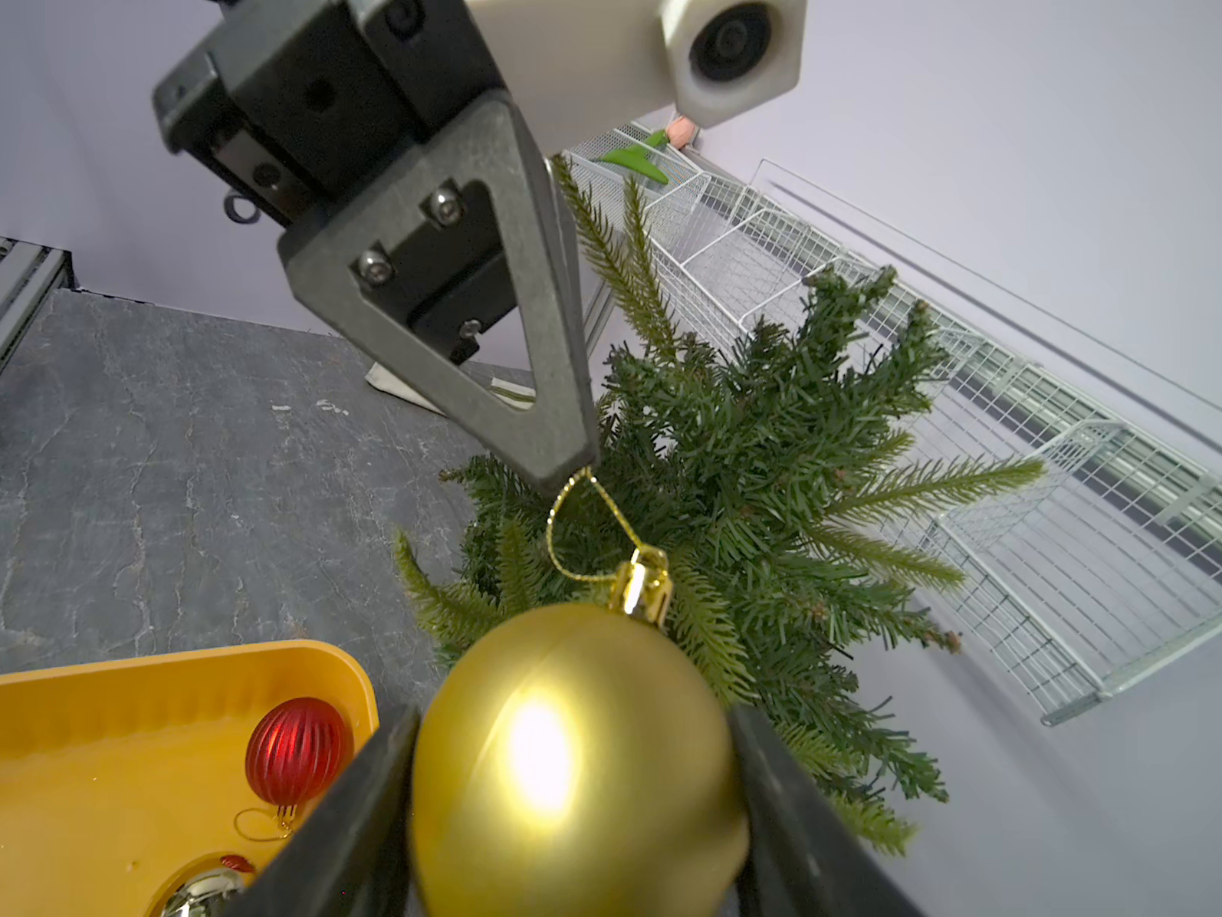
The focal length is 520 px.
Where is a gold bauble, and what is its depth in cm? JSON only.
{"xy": [578, 800], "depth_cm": 6.5}
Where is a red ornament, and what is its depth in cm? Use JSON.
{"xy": [297, 745], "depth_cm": 31.6}
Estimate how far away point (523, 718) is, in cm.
7.0
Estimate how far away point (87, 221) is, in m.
0.600
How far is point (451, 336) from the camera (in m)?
0.137
